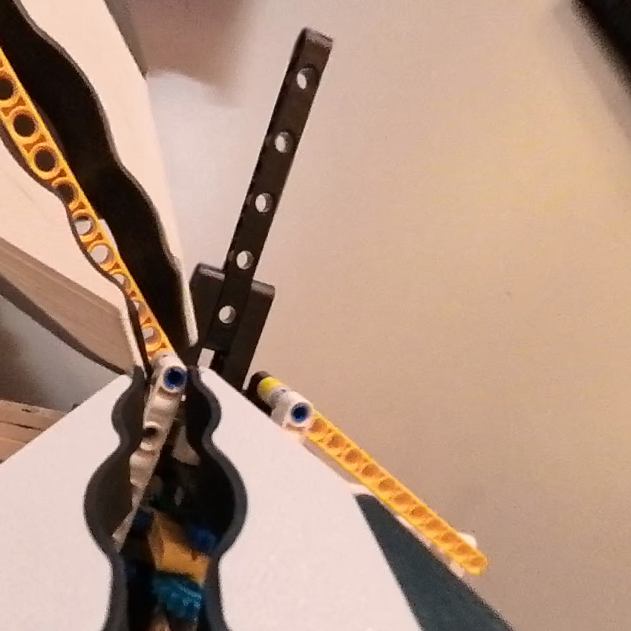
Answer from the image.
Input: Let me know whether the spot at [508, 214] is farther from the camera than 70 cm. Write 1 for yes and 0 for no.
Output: 0
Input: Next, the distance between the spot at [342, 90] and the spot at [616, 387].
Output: 18.2 cm.
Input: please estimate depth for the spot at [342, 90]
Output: 29.9 cm.
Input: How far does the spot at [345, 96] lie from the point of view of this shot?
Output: 29.8 cm.
